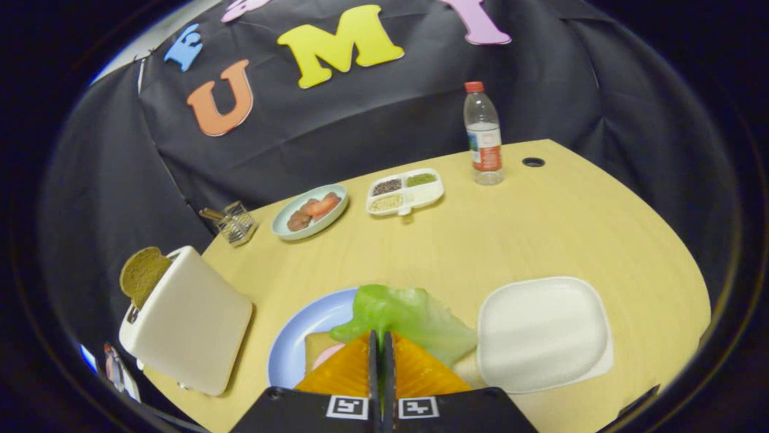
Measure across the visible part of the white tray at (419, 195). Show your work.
Real size ≈ 16.2 cm
Edge pixels: (366, 201), (443, 185)
Apparent size = √((443 - 366)² + (201 - 185)²) = 79 px
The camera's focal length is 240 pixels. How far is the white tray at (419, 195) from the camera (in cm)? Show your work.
Distance from the camera = focal length · real size / apparent size = 240 · 16.2 / 79 = 49.2 cm
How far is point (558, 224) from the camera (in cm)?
29.4
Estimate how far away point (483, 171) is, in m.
0.41
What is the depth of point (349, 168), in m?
0.77
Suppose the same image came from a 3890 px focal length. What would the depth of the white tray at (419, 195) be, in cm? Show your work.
Distance from the camera = focal length · real size / apparent size = 3890 · 16.2 / 79 = 797.7 cm
